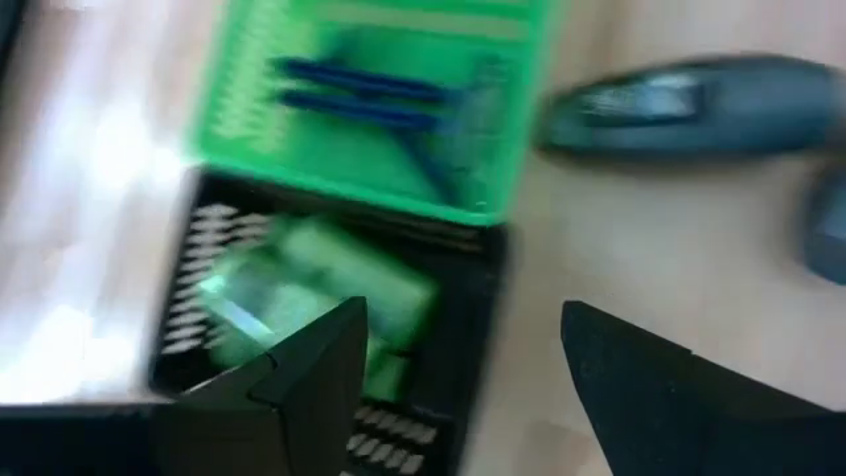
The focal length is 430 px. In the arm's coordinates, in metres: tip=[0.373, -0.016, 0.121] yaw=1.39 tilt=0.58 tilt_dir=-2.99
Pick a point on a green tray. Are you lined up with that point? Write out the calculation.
Green tray: pixel (309, 151)
Spot straight below the gripper: (488, 320)
Gap right in the image ≈ -0.100 m
Gap up in the image ≈ 0.096 m
Image right, in the arm's axes = (cos(yaw), sin(yaw)) = (cos(1.39), sin(1.39)) = (0.180, 0.984)
Image up, in the arm's axes = (-sin(yaw), cos(yaw)) = (-0.984, 0.180)
Move = gap right × image right + gap up × image up = -0.100 × (0.180, 0.984) + 0.096 × (-0.984, 0.180) = (-0.112, -0.081) m
Target = tip + move = (0.373, -0.016) + (-0.112, -0.081) = (0.261, -0.097) m
Length of the move = √((-0.112)² + (-0.081)²) = 0.138 m
Lined up (within 0.02 m)? 0.138 ≥ 0.02, so no
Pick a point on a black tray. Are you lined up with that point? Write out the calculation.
Black tray: pixel (456, 253)
Spot straight below the gripper: (488, 320)
Gap right in the image ≈ -0.016 m
Gap up in the image ≈ 0.035 m
Image right, in the arm's axes = (cos(yaw), sin(yaw)) = (cos(1.39), sin(1.39)) = (0.180, 0.984)
Image up, in the arm's axes = (-sin(yaw), cos(yaw)) = (-0.984, 0.180)
Move = gap right × image right + gap up × image up = -0.016 × (0.180, 0.984) + 0.035 × (-0.984, 0.180) = (-0.037, -0.009) m
Target = tip + move = (0.373, -0.016) + (-0.037, -0.009) = (0.336, -0.025) m
Length of the move = √((-0.037)² + (-0.009)²) = 0.038 m
Lined up (within 0.02 m)? 0.038 ≥ 0.02, so no
